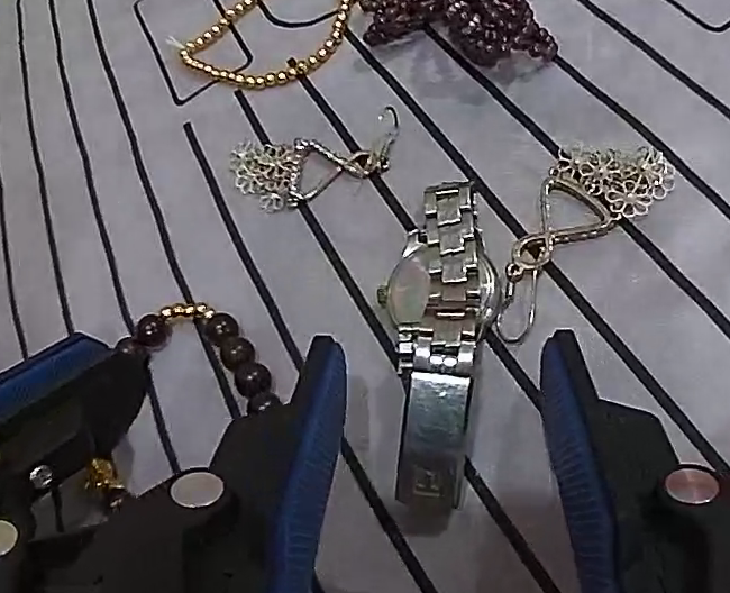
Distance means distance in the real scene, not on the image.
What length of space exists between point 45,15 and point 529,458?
0.280m

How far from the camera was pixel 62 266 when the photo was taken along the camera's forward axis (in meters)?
0.195

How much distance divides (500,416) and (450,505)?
0.021 meters

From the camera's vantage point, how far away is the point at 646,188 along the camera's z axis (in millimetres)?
139

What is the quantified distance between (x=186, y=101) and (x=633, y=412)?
167 millimetres

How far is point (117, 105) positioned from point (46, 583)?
0.601 feet

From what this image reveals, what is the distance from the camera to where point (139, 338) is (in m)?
0.170

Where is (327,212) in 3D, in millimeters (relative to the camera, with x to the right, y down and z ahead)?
(-9, -20, 168)

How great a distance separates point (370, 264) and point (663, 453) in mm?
87

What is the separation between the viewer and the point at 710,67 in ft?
0.480

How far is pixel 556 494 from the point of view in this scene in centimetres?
12.1

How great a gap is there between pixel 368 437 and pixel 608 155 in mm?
80

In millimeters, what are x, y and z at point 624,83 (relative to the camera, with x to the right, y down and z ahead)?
(62, -50, 154)

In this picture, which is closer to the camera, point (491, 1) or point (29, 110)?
point (491, 1)

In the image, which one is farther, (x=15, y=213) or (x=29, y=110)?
(x=29, y=110)

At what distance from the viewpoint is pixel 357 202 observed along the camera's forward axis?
0.167 metres

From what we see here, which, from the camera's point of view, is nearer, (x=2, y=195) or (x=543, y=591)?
(x=543, y=591)

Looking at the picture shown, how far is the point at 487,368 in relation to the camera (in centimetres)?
13.7

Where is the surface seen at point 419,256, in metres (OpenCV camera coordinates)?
(0.012, -0.008, 0.148)

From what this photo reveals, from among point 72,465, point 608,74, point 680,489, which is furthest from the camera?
point 608,74

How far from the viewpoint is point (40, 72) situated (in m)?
0.252

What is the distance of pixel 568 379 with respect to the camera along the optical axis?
0.334 feet

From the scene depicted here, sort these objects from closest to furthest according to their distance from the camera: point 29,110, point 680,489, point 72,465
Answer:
point 680,489
point 72,465
point 29,110
